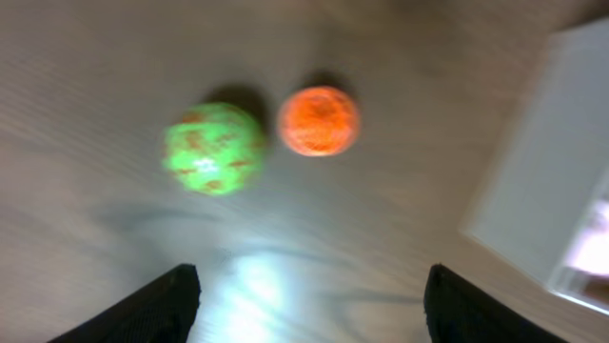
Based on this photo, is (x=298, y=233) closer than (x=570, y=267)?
No

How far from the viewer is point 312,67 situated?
248 mm

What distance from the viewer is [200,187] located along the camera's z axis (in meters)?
0.204

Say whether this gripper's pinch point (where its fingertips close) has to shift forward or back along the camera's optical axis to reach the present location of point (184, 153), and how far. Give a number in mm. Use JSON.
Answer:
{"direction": "forward", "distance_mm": 99}

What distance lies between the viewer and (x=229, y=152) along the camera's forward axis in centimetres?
19.5

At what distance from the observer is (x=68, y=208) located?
0.263 metres

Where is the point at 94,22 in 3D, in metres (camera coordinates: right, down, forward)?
(-0.162, -0.115, 0.235)

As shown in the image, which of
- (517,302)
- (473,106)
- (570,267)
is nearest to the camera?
(570,267)

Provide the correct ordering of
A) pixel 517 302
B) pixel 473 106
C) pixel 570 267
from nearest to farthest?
1. pixel 570 267
2. pixel 473 106
3. pixel 517 302

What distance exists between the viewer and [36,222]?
0.868 ft

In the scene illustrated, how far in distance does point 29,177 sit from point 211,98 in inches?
6.66

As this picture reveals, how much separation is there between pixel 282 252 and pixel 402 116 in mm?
157

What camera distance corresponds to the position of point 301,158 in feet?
0.859

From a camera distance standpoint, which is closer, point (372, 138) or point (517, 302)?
point (372, 138)

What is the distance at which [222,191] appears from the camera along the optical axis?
20.9 centimetres

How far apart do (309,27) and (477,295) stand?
0.225 meters

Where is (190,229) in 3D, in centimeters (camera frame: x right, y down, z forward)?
(-10.1, 5.0, 27.1)

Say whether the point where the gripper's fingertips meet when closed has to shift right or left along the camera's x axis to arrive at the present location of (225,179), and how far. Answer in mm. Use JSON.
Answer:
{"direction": "left", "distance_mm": 51}

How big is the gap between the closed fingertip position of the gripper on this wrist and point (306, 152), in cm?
15.3

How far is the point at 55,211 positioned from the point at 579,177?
0.398 m

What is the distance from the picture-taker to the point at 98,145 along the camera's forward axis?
25.4 centimetres

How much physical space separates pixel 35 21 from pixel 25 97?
0.059 m

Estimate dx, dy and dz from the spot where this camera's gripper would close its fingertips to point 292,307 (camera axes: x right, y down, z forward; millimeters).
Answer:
(-11, 93, 194)

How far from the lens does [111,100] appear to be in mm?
247

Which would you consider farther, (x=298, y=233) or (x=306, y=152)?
(x=298, y=233)

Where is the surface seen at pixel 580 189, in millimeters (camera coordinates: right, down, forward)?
(172, 11, 191)

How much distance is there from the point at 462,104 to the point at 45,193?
36.1cm
